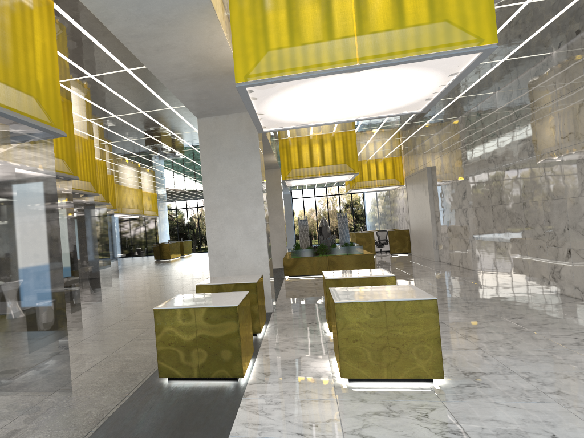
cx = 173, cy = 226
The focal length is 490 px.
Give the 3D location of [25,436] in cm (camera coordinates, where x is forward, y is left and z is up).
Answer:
(575, 176, -247)

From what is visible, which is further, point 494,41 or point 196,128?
point 196,128

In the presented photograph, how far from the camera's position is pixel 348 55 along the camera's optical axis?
19.9 feet

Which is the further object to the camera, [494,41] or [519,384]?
[519,384]

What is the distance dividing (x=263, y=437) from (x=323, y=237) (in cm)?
1968

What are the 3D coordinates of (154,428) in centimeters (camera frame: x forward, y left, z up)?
(568, 23, -236)

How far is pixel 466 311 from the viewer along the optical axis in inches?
434

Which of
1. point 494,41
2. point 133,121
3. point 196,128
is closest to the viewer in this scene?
point 494,41

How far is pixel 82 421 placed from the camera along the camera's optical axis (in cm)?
608

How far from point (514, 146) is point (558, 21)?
209 inches

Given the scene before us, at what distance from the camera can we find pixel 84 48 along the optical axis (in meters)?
9.27

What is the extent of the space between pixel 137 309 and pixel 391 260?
641 inches

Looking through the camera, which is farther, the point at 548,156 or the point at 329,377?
the point at 548,156

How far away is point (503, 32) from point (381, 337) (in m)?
7.68

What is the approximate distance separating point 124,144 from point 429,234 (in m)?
15.8

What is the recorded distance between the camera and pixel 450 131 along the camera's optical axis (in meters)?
19.9

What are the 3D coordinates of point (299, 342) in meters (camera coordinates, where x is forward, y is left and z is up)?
(9.32, -2.40, -2.22)

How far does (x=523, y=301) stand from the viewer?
38.5ft

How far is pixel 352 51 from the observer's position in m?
6.06

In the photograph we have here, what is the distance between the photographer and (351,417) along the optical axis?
5582mm

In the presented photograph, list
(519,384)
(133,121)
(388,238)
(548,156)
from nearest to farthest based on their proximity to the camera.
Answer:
1. (519,384)
2. (548,156)
3. (133,121)
4. (388,238)

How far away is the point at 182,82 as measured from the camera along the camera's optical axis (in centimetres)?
1006

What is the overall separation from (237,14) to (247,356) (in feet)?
16.4
